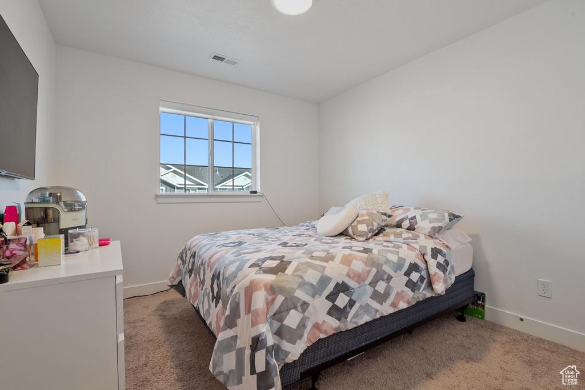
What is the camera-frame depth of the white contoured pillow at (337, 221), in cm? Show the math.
Edges: (316, 225), (358, 214)
True size across the view ≈ 36.5 cm
Apparent size = √((358 - 316)² + (225 - 214)²) = 43 px
Focal length ≈ 270 px
Distance = focal length · true size / apparent size = 270 · 36.5 / 43 = 229.2 cm
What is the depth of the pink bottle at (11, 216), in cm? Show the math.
Edges: (15, 205), (16, 224)
True size across the view ≈ 9.2 cm
Apparent size = √((16 - 15)² + (224 - 205)²) = 19 px
Distance = focal length · true size / apparent size = 270 · 9.2 / 19 = 130.7 cm
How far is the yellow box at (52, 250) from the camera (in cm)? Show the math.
Edges: (50, 235), (50, 266)
True size across the view ≈ 13.2 cm
Apparent size = 266 - 235 = 31 px
Distance = focal length · true size / apparent size = 270 · 13.2 / 31 = 115.0 cm
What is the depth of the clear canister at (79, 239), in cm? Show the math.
Edges: (78, 228), (78, 250)
True size across the view ≈ 12.8 cm
Apparent size = 250 - 228 = 22 px
Distance = focal length · true size / apparent size = 270 · 12.8 / 22 = 157.1 cm
